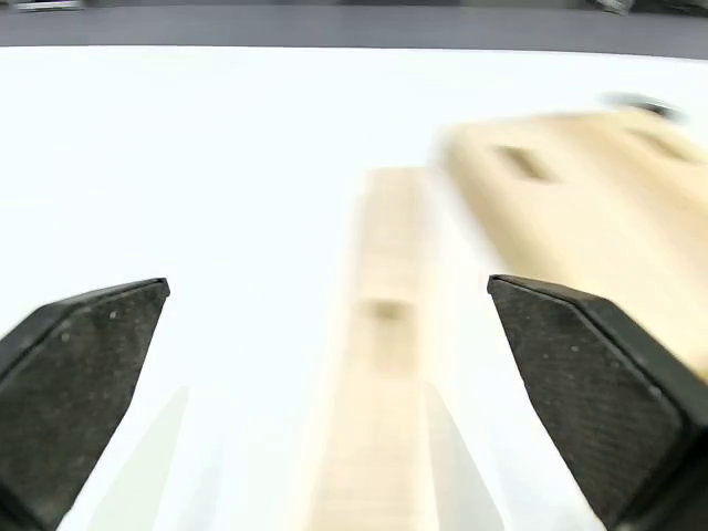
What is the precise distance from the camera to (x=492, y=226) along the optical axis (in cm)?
18.8

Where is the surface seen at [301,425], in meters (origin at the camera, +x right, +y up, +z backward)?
(-0.018, -0.053, -0.121)

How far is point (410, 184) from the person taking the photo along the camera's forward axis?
0.221 meters

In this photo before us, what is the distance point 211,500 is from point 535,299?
0.112 m

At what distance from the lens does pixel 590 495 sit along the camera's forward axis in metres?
0.061

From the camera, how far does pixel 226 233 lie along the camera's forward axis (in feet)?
0.640

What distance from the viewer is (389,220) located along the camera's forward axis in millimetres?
195

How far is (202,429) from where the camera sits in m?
0.121

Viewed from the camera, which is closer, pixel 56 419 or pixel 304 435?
pixel 56 419

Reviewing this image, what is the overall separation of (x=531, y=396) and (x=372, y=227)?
13.0cm

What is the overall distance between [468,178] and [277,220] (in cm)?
12.3

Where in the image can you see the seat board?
[575, 211]

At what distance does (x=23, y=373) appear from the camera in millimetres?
54

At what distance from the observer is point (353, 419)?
0.117 m

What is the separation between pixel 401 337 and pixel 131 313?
0.308 ft

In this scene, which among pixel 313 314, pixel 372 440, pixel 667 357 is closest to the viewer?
pixel 667 357

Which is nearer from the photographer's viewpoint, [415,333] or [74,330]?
[74,330]

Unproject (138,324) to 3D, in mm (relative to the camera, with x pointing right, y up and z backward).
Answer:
(-52, -11, -83)
